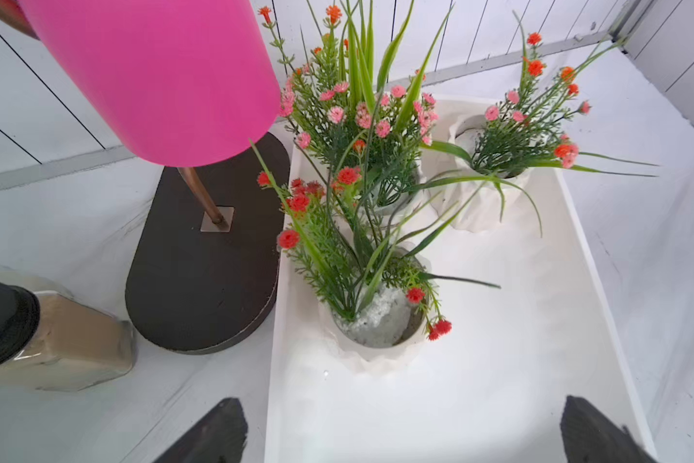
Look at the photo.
Q1. Describe the move, relative to the hand, that would put the fingertips at the potted gypsophila at (511, 140). [centimeters] Count left and up and forward as positive.
A1. (-9.7, +2.6, +20.8)

Q2. How far ahead along the tool axis is the flower pot at (478, 219) from the TCP in centimeters?
A2. 23.3

Q3. how much left or right till im lined up with the flower pot at (478, 219)
[centimeters] Positive means left.
A3. -8.6

